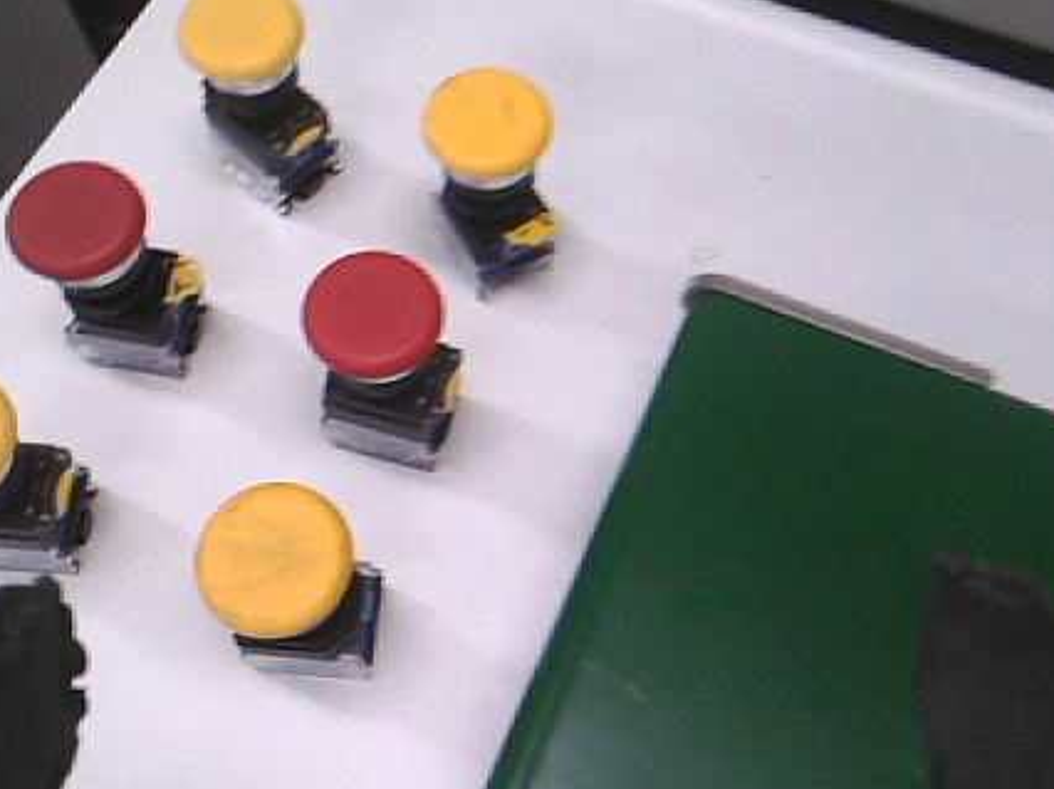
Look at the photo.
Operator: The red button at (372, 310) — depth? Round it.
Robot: Roughly 32 centimetres.
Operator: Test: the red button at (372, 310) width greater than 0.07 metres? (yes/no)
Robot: No.
